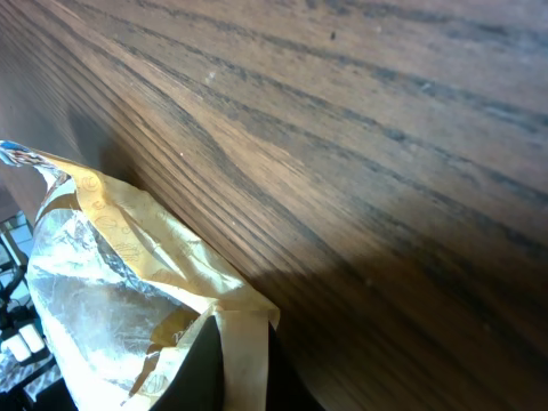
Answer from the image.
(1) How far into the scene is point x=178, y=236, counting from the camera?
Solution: About 113 millimetres from the camera.
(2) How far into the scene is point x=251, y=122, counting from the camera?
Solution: About 73 millimetres from the camera.
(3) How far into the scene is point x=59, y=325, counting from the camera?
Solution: About 123 millimetres from the camera.
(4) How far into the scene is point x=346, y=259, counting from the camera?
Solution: About 70 millimetres from the camera.
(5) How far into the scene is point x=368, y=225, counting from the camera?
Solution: About 63 millimetres from the camera.
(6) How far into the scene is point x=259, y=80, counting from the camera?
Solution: About 66 millimetres from the camera.
